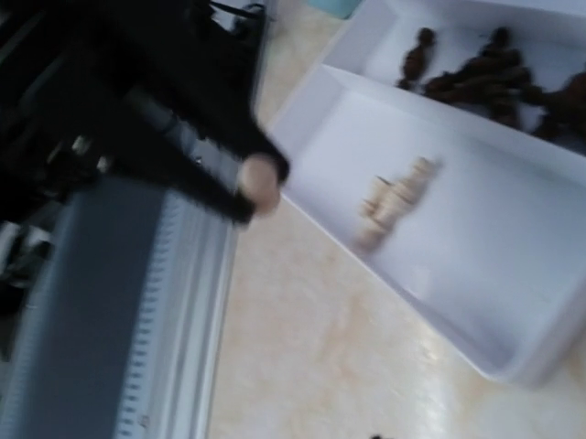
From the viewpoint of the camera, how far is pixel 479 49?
0.978 ft

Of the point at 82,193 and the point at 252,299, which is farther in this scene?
the point at 82,193

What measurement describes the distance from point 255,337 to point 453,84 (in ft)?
0.733

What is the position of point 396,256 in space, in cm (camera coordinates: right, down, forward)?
(6.5, 2.2, 27.6)

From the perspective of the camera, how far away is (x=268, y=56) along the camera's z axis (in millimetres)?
522

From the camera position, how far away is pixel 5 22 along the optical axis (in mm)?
130

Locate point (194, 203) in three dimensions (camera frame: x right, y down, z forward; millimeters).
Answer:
(-98, -17, 480)

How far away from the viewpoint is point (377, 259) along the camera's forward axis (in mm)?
285

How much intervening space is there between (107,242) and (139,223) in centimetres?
8.5

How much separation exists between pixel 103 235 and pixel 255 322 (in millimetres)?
379

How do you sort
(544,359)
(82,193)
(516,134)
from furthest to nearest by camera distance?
(82,193), (516,134), (544,359)

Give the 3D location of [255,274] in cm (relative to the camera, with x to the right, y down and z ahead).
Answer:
(-2.6, 4.3, 36.4)

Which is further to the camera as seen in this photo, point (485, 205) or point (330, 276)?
point (330, 276)

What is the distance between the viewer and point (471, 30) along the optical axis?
12.28 inches

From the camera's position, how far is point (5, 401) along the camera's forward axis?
676 mm

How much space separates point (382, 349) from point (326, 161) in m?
0.160

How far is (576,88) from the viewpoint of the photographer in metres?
0.218

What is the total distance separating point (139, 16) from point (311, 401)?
0.754ft

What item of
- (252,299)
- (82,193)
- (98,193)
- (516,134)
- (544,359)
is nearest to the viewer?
(544,359)

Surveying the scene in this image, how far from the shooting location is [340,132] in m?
0.364

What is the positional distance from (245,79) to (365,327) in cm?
34.8

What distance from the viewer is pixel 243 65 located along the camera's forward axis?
529mm

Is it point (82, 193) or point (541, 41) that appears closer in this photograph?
point (541, 41)
